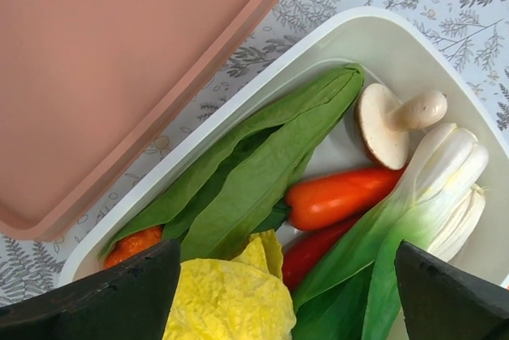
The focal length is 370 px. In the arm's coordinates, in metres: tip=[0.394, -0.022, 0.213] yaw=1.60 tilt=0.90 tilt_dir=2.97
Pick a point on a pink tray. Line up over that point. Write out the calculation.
Pink tray: pixel (66, 72)
Spot straight below the gripper: (242, 227)
Error right in the picture ≈ -0.136 m
Error up in the picture ≈ 0.123 m
Picture right, in the arm's axes = (cos(yaw), sin(yaw)) = (cos(1.60), sin(1.60)) = (-0.029, 1.000)
Picture up, in the arm's axes = (-sin(yaw), cos(yaw)) = (-1.000, -0.029)
Move = error right × picture right + error up × picture up = -0.136 × (-0.029, 1.000) + 0.123 × (-1.000, -0.029) = (-0.119, -0.140) m
New position = tip + move = (0.394, -0.022) + (-0.119, -0.140) = (0.275, -0.162) m
Length of the move = √((-0.119)² + (-0.140)²) = 0.184 m
Lined up already (within 0.02 m)? 0.184 ≥ 0.02, so no
